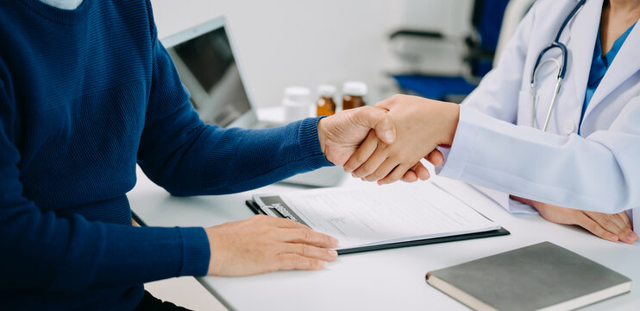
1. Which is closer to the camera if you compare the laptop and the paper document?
the paper document
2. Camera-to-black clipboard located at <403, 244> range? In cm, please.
around 89.7 centimetres
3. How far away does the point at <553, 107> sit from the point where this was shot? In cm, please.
around 107.7 centimetres
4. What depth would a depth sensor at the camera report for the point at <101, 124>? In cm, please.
around 84.7 centimetres
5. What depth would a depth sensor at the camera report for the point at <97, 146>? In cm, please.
around 84.3 centimetres
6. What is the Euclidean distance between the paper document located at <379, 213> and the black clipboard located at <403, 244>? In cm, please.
around 7.5 centimetres
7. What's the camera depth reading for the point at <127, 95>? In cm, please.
around 86.5 centimetres
